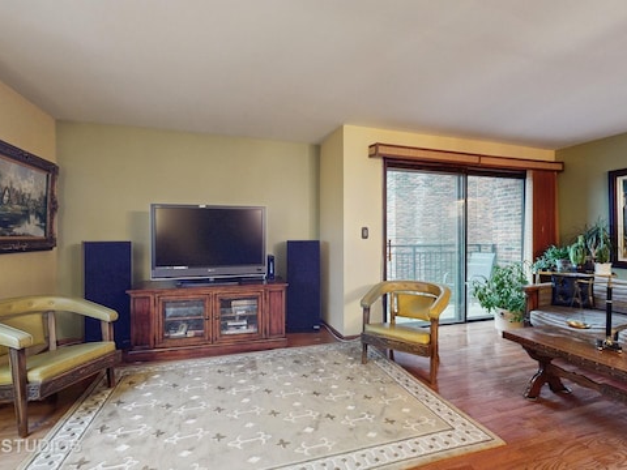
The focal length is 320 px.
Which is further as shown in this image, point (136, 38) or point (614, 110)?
point (614, 110)

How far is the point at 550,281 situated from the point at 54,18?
17.4 feet

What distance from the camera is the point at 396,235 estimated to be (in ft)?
13.6

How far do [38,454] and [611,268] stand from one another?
19.0 ft

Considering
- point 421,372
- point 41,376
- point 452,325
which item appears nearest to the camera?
point 41,376

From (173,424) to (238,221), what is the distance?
2.08 m

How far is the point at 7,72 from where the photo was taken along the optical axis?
248cm

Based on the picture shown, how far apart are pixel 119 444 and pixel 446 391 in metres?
2.32

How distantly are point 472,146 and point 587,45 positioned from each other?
213 cm

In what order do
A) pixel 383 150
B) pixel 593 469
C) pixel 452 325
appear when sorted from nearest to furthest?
pixel 593 469 < pixel 383 150 < pixel 452 325

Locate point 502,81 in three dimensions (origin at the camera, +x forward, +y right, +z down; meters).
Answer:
(2.60, 1.54, -1.26)

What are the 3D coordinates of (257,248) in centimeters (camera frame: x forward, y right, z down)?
(368, -64, 16)

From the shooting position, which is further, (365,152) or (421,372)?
(365,152)

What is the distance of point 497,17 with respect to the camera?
6.01 ft

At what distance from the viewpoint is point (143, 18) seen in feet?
6.08

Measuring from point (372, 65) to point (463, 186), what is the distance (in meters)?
2.58

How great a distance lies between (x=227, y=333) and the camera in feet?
11.2

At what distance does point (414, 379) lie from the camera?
273 centimetres

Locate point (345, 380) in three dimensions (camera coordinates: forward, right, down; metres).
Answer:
(2.71, 0.27, 1.24)

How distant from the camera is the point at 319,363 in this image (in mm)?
3051

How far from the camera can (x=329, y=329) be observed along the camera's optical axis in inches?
159

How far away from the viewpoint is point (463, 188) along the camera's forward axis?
14.1ft

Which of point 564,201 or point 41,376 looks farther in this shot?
point 564,201
